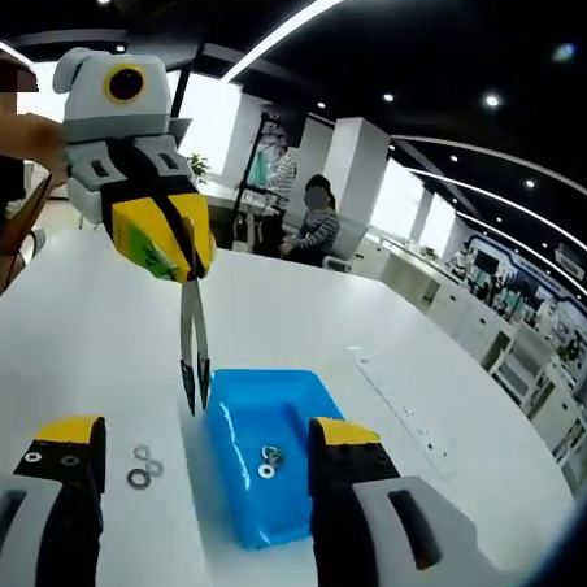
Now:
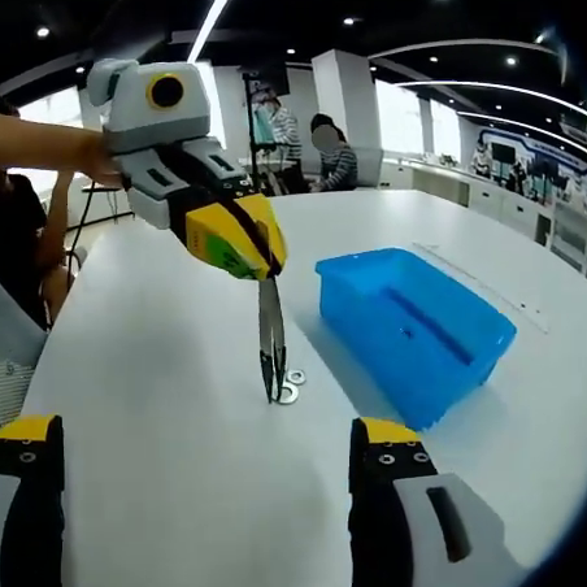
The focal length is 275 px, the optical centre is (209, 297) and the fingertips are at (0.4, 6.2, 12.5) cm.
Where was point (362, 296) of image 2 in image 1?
[246, 411]
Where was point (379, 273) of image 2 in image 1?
[280, 391]
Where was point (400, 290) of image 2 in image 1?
[297, 408]
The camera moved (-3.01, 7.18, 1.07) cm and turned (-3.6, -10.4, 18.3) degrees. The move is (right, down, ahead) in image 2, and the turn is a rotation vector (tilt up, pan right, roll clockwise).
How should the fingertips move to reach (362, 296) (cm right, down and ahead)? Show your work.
Match in image 1: (246, 411)
Lens distortion: too large to triangulate
Depth by eye ≈ 17.9 cm
Right of the camera ≈ 11.2 cm
Down from the camera ≈ 0.0 cm
From the fingertips = (right, down, depth) - fingertips = (11.2, 0.0, 17.9) - (0.4, 6.2, 12.5) = (10.8, -6.2, 5.4) cm
Would the fingertips close on that exact spot? no
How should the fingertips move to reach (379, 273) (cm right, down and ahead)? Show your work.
Match in image 1: (280, 391)
Lens distortion: too large to triangulate
Depth by eye ≈ 25.3 cm
Right of the camera ≈ 18.2 cm
Down from the camera ≈ -2.5 cm
From the fingertips = (right, down, depth) - fingertips = (18.2, -2.5, 25.3) - (0.4, 6.2, 12.5) = (17.8, -8.7, 12.8) cm
Would the fingertips close on that exact spot? no
